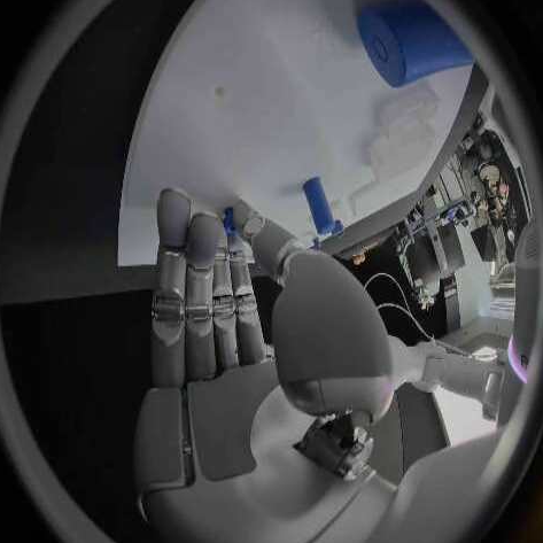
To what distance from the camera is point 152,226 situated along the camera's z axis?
110 mm

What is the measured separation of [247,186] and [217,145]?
0.045m

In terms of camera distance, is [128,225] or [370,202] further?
[370,202]

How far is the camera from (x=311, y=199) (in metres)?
0.108

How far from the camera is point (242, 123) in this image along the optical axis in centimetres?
7.1

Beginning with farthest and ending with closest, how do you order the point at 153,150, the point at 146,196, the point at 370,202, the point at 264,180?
the point at 370,202, the point at 264,180, the point at 146,196, the point at 153,150

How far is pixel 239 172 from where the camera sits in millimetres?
104

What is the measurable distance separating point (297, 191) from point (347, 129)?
70 mm

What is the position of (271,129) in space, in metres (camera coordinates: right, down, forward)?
(0.001, -0.070, 0.080)

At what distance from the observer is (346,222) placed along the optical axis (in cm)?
28.5

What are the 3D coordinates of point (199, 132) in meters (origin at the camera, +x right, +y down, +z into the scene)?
(-0.039, -0.061, 0.065)

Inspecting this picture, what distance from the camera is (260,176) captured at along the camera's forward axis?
11.5 centimetres

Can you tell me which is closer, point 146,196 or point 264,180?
point 146,196

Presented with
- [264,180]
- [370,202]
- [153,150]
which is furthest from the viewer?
[370,202]

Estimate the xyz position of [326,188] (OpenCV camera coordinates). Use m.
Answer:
(0.063, -0.075, 0.160)

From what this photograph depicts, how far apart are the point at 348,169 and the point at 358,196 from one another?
73 mm

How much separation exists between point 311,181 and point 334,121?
0.041 metres

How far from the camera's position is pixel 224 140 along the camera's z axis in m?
0.077

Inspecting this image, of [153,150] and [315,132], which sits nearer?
[153,150]

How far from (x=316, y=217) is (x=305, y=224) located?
0.427 ft

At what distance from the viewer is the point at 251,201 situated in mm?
141

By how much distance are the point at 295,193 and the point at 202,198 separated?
9.2cm

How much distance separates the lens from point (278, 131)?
83mm
